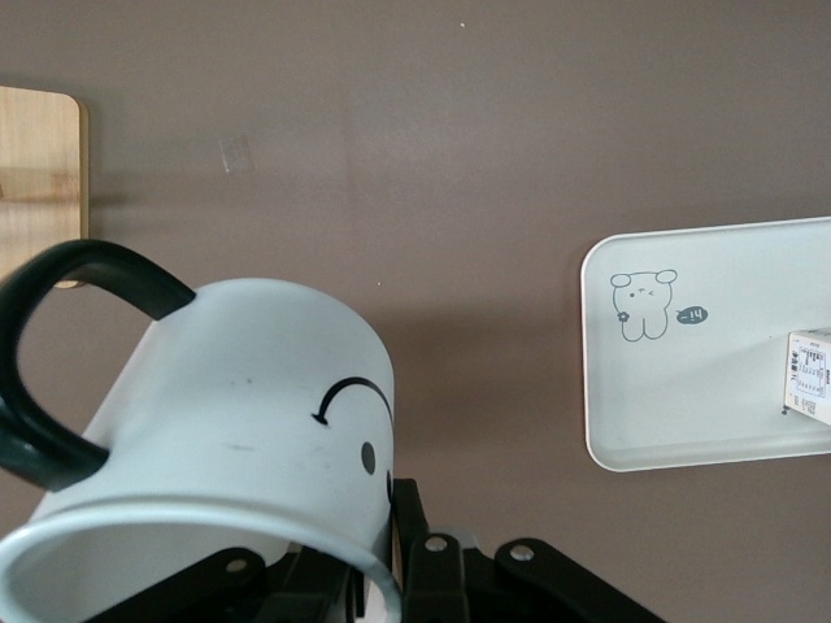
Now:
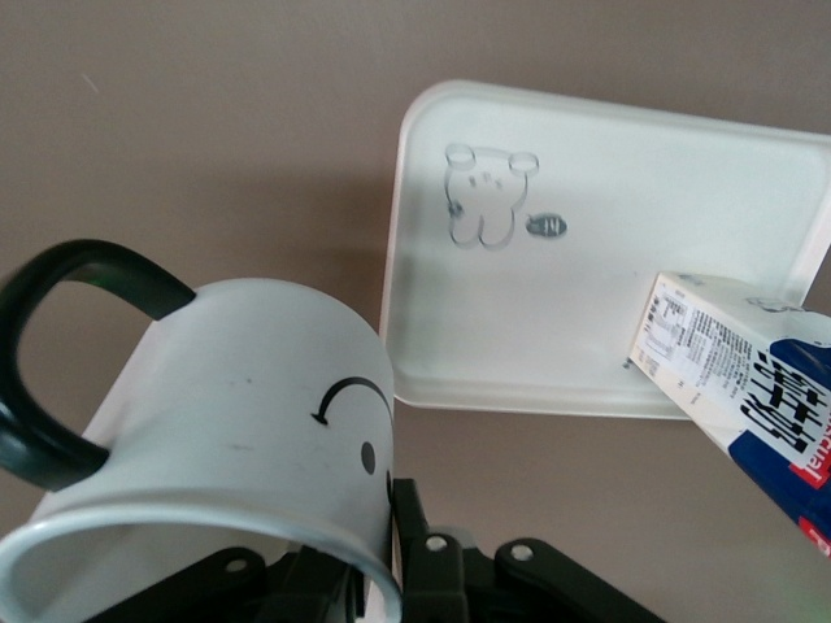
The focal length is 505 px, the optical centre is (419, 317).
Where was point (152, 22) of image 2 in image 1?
[416, 241]
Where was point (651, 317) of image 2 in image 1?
[794, 367]
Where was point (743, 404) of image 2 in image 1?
out of view
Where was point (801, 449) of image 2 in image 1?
out of view
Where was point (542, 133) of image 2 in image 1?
[675, 253]
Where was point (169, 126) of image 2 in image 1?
[427, 300]
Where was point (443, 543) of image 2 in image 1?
on the gripper
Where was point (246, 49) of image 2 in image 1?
[472, 244]
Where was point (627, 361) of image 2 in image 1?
[784, 408]
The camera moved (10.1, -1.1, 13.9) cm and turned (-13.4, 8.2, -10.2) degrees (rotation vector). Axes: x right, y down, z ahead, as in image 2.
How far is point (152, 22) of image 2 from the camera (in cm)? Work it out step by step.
Match in image 1: (416, 241)
Lens distortion: small
Without the rotation = (416, 241) rotated by (13.4, -8.2, 10.2) degrees = (366, 106)
Shift in x = 366 - 152 = 214 px
Pixels from centre = 366 - 419 = -53 px
Depth = (focal length * move right - pixels from centre * move ahead) / shift = (505 * 10.1 - (-53) * 13.9) / 214 = (5100.5 - (-736.7)) / 214 = 5837.2 / 214 = 27.3 cm
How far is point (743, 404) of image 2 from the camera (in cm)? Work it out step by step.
Match in image 1: out of view, so can't triangulate
Depth by eye ~ 27.9 cm
